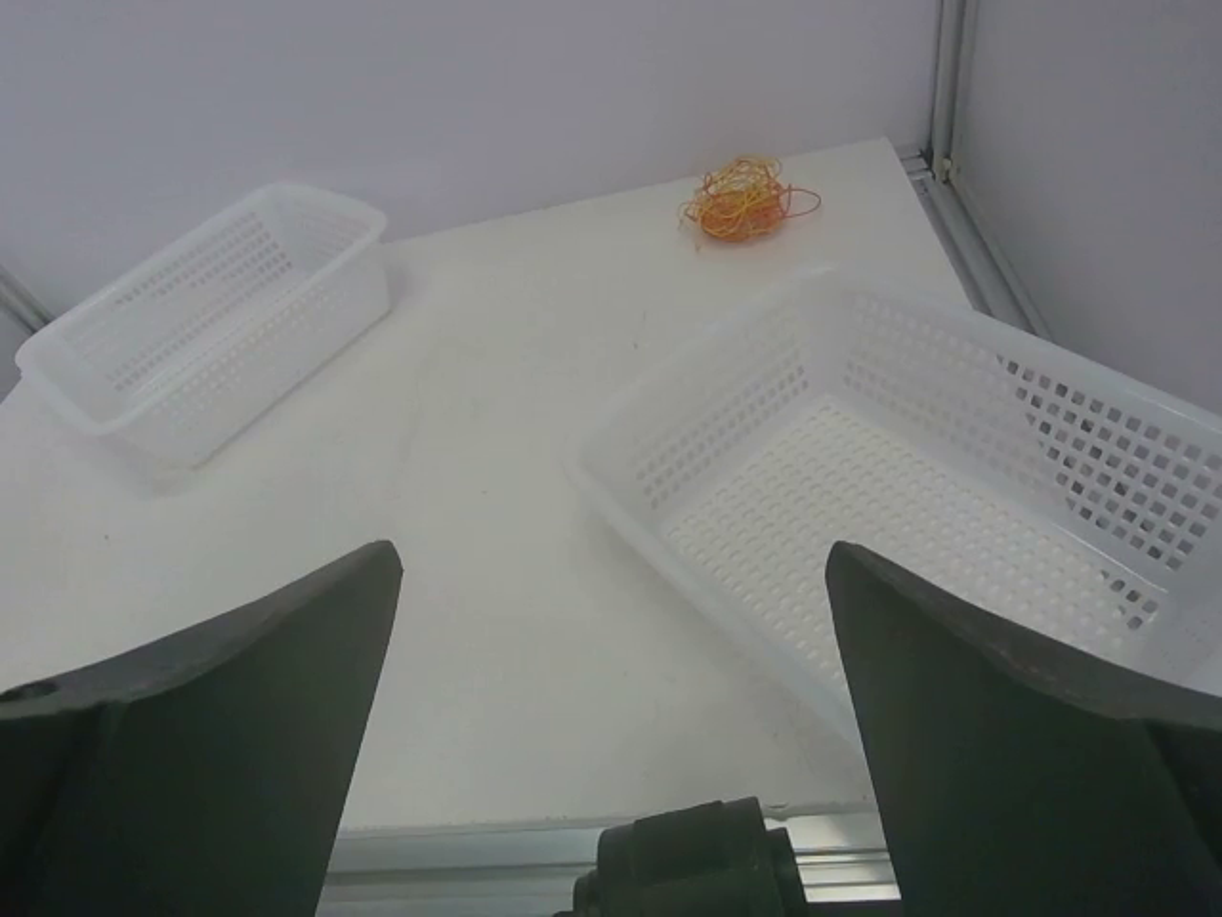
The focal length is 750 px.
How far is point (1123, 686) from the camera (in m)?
0.07
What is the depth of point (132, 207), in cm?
92.8
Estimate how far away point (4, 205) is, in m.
0.93
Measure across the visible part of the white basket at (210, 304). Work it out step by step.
Physical size ≈ 34.2 cm
Opposite edges: (74, 426), (385, 221)
Size in the image = √((385 - 74)² + (426 - 221)²) = 372 px
